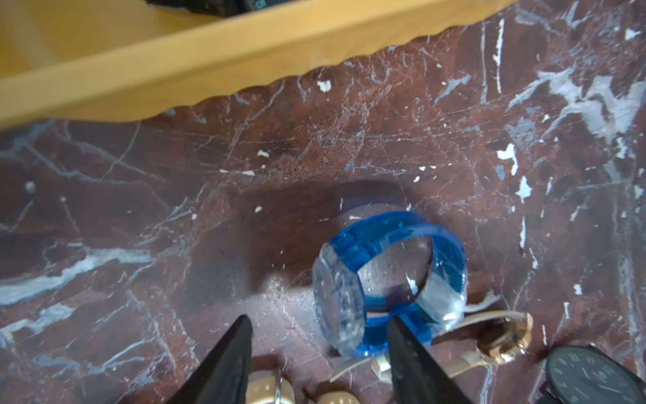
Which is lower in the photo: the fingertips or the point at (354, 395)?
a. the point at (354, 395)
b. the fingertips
a. the point at (354, 395)

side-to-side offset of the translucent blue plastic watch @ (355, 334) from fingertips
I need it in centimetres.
1.4 centimetres to the right

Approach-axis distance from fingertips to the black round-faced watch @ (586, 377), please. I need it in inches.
0.6 inches

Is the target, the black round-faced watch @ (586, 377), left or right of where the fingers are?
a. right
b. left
a. right

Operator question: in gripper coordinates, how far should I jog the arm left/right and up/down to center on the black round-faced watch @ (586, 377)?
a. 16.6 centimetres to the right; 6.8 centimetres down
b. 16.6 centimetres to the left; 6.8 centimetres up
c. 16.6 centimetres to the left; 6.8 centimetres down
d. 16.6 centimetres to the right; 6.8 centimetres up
a. 16.6 centimetres to the right; 6.8 centimetres down

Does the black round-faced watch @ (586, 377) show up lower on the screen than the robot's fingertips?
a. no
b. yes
b. yes

